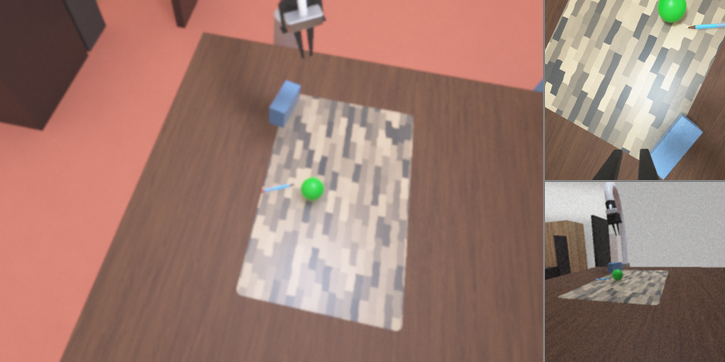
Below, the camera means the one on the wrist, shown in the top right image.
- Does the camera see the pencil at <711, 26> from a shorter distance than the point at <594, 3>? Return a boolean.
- True
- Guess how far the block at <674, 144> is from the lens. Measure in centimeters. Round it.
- The camera is 29 centimeters from the block at <674, 144>.
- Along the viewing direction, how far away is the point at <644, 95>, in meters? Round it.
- Depth: 0.37 meters.
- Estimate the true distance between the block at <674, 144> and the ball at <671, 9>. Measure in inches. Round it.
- They're about 10 inches apart.
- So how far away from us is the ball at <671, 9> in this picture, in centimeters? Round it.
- Estimated at 31 centimeters.
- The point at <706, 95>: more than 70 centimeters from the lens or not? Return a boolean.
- False
